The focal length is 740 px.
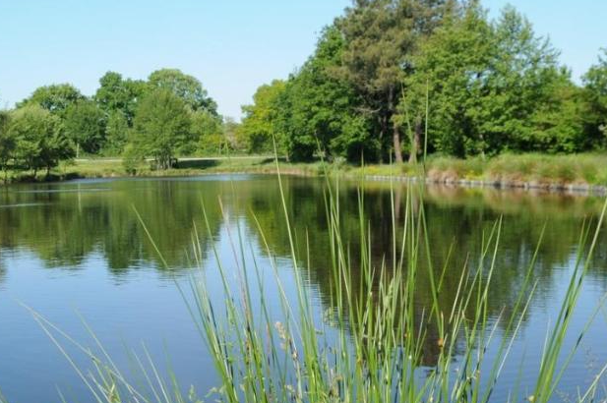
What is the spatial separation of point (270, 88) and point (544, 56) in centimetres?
4006

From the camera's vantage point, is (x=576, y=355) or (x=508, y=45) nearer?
(x=576, y=355)

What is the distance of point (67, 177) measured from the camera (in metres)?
58.6

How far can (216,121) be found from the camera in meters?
72.5

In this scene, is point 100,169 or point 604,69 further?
point 100,169

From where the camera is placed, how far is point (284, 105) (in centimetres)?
5773

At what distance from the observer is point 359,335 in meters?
2.62

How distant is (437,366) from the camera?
2674 millimetres

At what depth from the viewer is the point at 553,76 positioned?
42.0 m

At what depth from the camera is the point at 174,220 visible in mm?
22659

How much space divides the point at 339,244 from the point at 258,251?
1545 centimetres

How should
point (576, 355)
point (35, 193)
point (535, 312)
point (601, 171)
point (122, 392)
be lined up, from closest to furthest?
point (122, 392) → point (576, 355) → point (535, 312) → point (601, 171) → point (35, 193)

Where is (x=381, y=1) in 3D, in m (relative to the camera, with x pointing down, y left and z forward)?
(-11.76, -4.33, 46.60)

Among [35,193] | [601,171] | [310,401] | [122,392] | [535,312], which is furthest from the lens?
[35,193]

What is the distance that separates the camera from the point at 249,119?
62945 mm

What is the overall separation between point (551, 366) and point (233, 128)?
3525 millimetres

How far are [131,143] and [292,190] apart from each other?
1341 inches

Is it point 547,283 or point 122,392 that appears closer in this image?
point 122,392

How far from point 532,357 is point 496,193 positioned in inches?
988

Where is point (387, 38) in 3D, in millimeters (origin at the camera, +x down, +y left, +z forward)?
(-9359, -4601, 45538)

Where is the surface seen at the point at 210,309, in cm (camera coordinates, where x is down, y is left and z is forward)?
(36, 31, 241)

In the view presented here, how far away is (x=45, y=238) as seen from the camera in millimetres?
19293

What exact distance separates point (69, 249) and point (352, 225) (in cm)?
837
